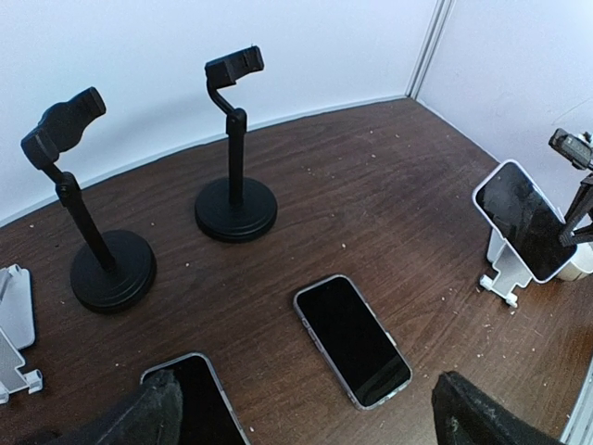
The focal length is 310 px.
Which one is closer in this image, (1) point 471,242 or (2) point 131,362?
(2) point 131,362

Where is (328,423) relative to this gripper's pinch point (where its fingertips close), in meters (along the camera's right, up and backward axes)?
(0.022, -0.133, -0.172)

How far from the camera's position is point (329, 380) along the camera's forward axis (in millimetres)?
294

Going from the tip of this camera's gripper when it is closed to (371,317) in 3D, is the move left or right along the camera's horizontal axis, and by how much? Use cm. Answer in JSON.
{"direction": "right", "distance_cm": 7.3}

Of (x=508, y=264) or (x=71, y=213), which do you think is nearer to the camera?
(x=71, y=213)

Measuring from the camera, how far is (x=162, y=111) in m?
0.446

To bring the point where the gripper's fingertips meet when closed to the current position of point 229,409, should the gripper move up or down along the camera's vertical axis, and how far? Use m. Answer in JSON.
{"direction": "down", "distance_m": 0.111}

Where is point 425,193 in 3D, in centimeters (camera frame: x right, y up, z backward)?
(20.9, 6.6, -50.9)

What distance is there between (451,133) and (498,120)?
136 mm

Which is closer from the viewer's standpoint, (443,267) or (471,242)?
(443,267)

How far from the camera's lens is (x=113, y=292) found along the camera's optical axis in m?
0.295

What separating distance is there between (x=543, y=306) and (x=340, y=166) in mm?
416

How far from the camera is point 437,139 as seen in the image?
25.50 inches

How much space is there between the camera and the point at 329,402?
0.914 ft

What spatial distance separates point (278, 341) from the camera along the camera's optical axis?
313 millimetres

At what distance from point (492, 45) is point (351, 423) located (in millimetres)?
819

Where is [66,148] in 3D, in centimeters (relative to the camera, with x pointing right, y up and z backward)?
(-16.9, 5.9, -17.1)

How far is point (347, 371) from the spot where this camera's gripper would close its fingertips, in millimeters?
224

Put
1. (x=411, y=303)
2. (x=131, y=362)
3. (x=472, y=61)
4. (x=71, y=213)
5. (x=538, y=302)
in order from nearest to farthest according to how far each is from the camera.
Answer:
1. (x=71, y=213)
2. (x=131, y=362)
3. (x=411, y=303)
4. (x=538, y=302)
5. (x=472, y=61)

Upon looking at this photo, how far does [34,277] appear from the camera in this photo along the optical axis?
29.6 centimetres

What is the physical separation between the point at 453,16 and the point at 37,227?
0.990 m

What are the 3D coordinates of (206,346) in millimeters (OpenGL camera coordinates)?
(-102, -118, -297)

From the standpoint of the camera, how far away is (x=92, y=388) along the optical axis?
239 mm

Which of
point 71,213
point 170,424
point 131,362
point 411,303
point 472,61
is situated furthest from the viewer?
point 472,61

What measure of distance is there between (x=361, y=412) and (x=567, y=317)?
0.400 meters

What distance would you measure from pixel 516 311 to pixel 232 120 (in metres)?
0.459

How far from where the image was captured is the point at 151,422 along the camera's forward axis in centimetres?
7.2
